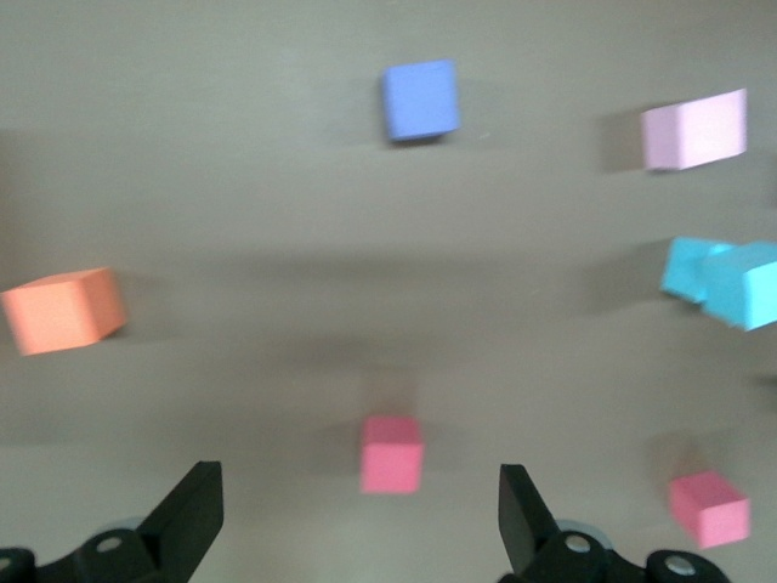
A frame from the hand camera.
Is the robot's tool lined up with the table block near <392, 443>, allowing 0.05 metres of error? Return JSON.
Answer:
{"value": false}
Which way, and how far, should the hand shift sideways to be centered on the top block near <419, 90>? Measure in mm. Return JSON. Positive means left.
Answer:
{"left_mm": -34}
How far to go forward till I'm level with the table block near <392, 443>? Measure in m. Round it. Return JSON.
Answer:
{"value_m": 0.33}
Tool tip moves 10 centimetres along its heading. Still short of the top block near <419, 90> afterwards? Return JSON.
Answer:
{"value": true}
